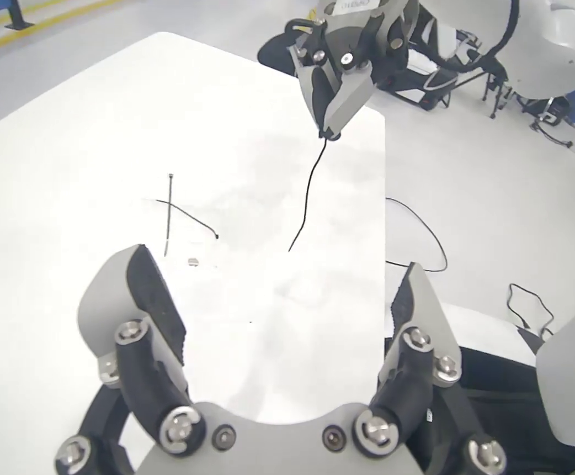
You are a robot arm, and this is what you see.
Of the pair the surface at (x=469, y=114) and the surface at (x=455, y=137), the one farther out is the surface at (x=469, y=114).
Of the surface at (x=470, y=405) and the surface at (x=448, y=258), the shallower in depth is the surface at (x=470, y=405).
The estimated depth of the surface at (x=493, y=331) from the camera is 0.7 metres.
The distance between the lens and the surface at (x=518, y=205) is 1.8 metres.
From the surface at (x=470, y=405) to the surface at (x=469, y=114) it is 3.3 metres.
In camera coordinates, the surface at (x=305, y=336) has a depth of 0.3 metres.
